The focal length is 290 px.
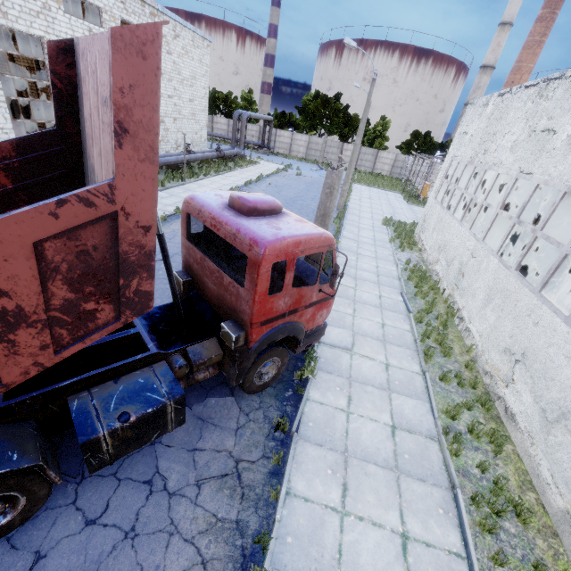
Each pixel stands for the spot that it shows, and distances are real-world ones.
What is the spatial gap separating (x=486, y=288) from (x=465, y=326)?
4.90ft

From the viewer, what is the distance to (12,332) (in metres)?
2.53

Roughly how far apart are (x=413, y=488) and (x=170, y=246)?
11.2 meters

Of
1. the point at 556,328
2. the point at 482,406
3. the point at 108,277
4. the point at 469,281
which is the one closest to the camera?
the point at 108,277

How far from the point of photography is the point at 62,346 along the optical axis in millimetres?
2914

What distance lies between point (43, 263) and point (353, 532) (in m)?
5.58

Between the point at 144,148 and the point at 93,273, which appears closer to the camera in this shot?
the point at 144,148

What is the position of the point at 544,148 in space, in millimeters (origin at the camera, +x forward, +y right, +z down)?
(8289, 7525, -3976)

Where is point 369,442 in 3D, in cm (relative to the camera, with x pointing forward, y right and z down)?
(589, 174, 325)

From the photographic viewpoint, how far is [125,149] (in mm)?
2430

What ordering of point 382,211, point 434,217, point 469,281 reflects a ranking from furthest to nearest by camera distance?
point 382,211
point 434,217
point 469,281

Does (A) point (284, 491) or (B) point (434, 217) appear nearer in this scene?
(A) point (284, 491)

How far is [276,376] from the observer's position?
655 cm

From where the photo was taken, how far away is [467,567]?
439 centimetres

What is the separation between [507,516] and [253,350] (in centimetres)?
523

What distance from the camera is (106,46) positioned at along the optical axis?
305cm

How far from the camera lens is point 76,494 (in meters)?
4.33

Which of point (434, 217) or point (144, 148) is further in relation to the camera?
point (434, 217)

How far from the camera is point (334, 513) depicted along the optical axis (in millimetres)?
4699

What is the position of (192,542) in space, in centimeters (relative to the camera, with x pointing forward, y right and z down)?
(409, -134, 368)

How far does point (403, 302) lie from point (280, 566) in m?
9.28

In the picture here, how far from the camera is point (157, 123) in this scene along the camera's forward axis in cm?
249

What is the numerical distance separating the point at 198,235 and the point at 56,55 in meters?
3.57
